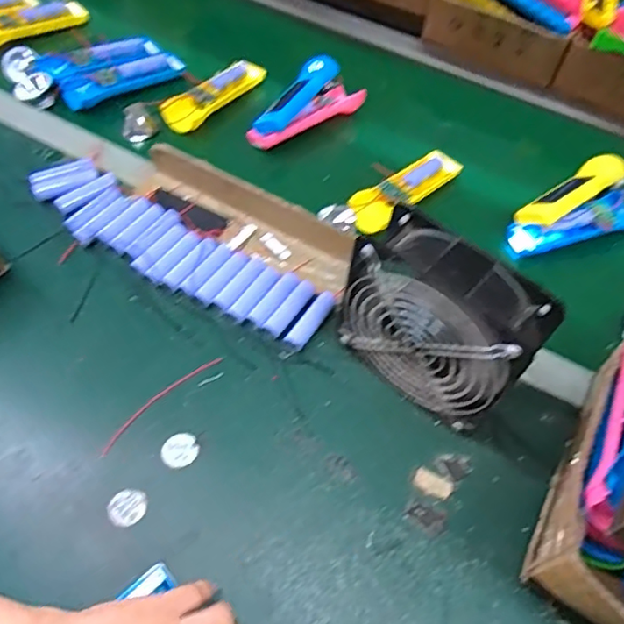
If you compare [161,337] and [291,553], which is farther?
[161,337]

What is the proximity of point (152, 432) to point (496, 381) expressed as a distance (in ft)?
0.913

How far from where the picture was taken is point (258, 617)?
39.2 cm

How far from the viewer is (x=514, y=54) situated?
776 millimetres

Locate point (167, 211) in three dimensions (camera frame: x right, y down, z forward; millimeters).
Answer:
(-151, -105, 586)

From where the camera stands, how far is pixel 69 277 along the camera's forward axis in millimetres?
554

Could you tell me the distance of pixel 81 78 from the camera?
719 mm

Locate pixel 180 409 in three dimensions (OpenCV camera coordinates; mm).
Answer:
(-113, 84, 479)

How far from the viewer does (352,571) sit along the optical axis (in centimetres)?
41.3

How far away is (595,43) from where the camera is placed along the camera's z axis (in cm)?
71.3

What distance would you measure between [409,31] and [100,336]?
0.666 m

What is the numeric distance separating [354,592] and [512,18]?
2.369 feet

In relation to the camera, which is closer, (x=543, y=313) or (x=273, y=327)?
(x=543, y=313)

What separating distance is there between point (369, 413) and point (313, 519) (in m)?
0.103

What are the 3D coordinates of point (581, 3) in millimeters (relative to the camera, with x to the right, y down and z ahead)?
(348, -398, 722)

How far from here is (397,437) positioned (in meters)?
0.477

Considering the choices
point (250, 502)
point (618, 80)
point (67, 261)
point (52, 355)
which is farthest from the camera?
point (618, 80)

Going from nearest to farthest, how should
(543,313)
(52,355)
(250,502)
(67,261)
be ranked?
(543,313), (250,502), (52,355), (67,261)

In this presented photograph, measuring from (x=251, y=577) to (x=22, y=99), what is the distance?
636 mm

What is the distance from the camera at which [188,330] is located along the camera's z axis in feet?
1.726

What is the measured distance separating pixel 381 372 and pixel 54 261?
1.133ft

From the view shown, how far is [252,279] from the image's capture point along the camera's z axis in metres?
0.550
